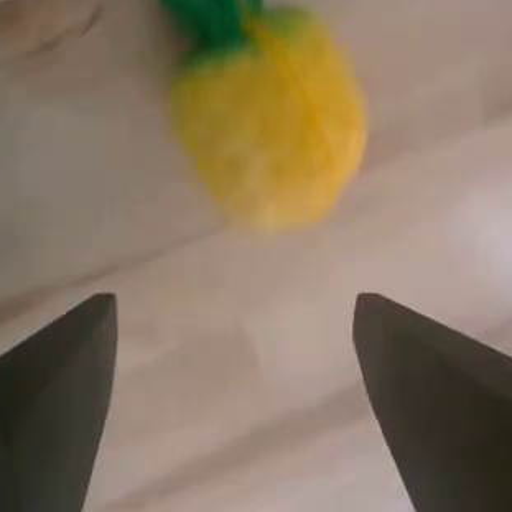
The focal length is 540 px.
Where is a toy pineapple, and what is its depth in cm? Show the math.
Pixel: (269, 119)
Edge pixels: (175, 109), (324, 29)
Size in the image = √((324 − 175)² + (109 − 29)²) = 169 px
Physical size ≈ 4.1 cm
Depth = focal length × physical size / size in the image = 540 × 4.1 / 169 = 13.1 cm
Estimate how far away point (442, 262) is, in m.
0.22
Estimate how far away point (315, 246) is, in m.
0.20
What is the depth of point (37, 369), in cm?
7.1
